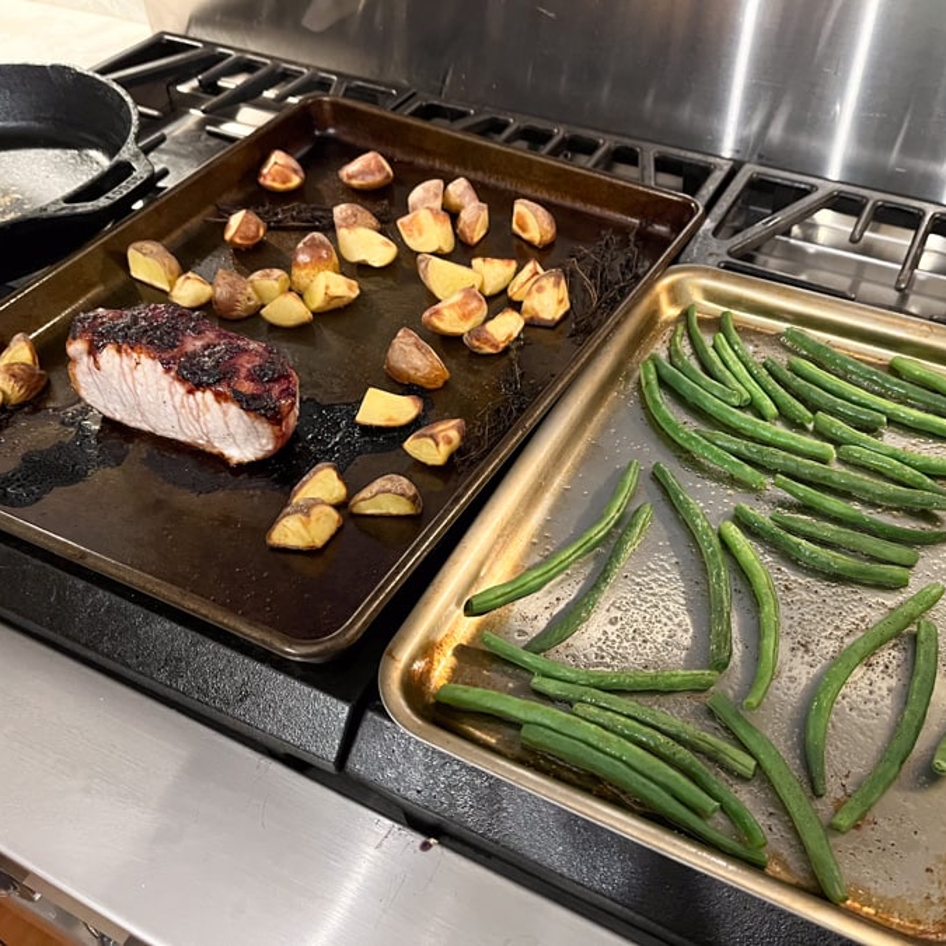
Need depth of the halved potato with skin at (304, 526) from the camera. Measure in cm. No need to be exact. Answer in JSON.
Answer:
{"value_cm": 59}
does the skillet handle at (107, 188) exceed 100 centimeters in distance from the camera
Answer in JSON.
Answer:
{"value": false}
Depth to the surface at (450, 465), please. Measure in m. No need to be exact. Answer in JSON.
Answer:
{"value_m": 0.64}
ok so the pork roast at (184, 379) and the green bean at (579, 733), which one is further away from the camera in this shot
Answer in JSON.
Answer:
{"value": "pork roast"}
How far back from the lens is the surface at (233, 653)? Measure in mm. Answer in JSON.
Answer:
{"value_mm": 544}
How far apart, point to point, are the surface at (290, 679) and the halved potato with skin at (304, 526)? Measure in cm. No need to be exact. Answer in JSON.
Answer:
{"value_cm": 8}
